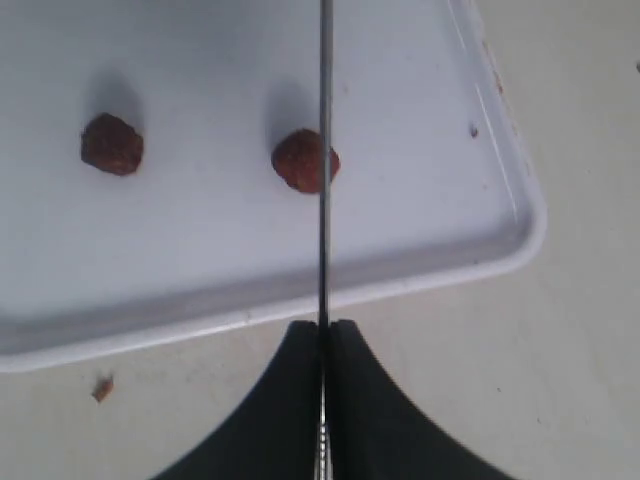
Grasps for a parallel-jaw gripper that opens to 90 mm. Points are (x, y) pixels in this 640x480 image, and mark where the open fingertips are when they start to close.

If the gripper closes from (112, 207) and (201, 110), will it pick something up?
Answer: No

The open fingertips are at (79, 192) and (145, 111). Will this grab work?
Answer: Yes

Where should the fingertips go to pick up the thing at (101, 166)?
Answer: [[63, 179], [162, 126]]

